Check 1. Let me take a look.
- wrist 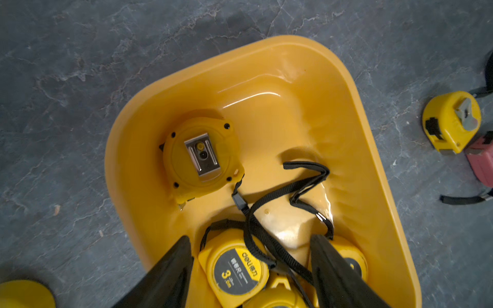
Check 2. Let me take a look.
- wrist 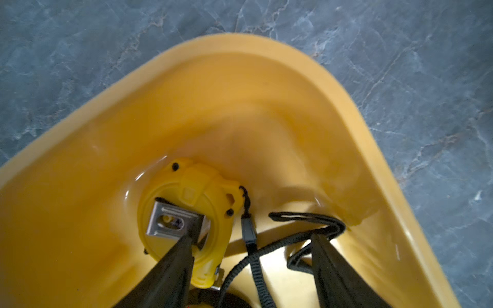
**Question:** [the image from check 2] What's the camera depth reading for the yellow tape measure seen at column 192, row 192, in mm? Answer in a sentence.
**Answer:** It's 102 mm away.

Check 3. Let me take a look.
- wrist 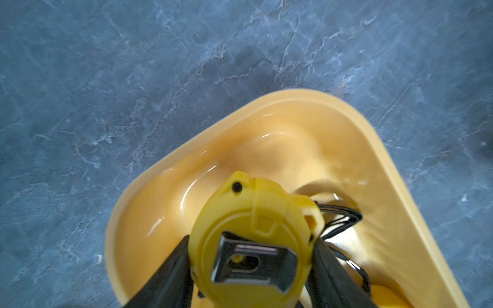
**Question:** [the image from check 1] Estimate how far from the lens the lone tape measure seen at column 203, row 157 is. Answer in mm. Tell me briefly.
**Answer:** Around 137 mm.

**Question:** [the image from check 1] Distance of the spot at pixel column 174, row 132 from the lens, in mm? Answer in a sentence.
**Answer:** The depth is 139 mm.

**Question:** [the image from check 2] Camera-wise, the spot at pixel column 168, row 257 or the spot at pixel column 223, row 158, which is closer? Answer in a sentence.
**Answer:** The spot at pixel column 168, row 257 is closest.

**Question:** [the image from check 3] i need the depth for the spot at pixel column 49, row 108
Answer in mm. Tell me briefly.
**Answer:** Looks like 156 mm.

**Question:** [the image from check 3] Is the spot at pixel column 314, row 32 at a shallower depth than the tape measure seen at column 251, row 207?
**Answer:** No.

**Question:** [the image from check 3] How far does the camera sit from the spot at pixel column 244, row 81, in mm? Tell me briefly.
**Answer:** About 152 mm.

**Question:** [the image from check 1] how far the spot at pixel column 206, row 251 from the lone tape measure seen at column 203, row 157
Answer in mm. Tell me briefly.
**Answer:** 78 mm or so.

